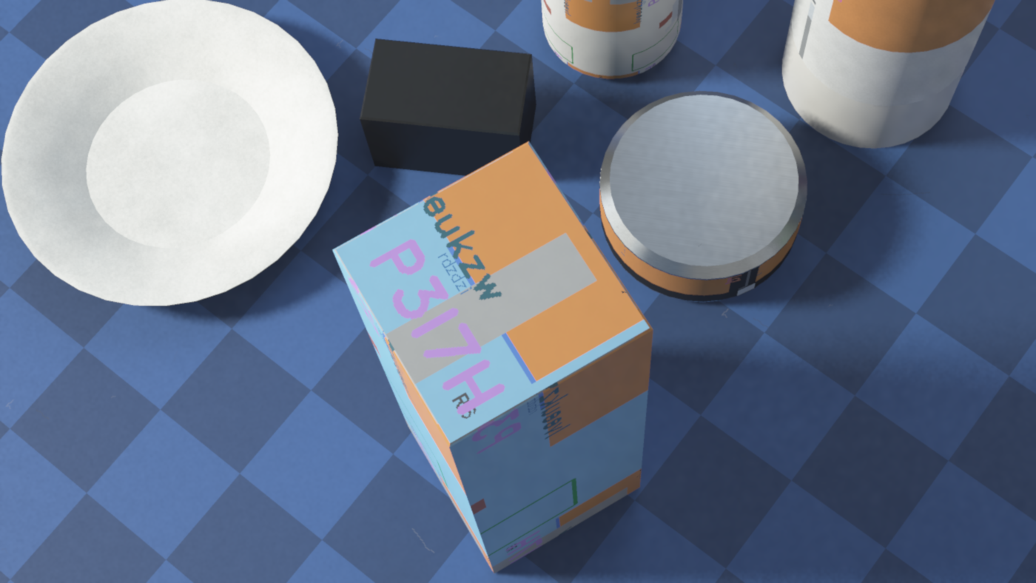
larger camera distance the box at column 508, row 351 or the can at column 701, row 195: the can
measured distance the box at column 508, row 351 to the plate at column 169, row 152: 29.6 cm
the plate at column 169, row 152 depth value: 70.1 cm
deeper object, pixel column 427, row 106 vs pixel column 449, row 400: pixel column 427, row 106
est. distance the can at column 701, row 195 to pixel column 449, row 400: 22.6 cm
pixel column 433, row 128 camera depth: 65.2 cm
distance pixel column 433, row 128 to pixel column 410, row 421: 12.5 cm
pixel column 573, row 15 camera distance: 65.9 cm
